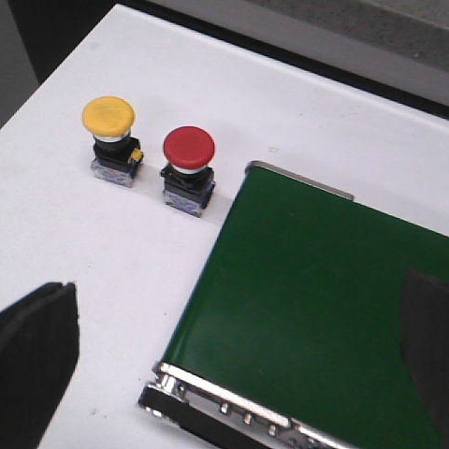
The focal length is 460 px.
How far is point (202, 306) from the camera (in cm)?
27.9
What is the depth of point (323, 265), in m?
0.301
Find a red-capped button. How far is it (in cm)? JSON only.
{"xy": [188, 147], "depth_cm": 33.0}
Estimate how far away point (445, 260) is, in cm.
30.9
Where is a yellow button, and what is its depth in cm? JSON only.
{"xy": [108, 116], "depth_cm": 33.8}
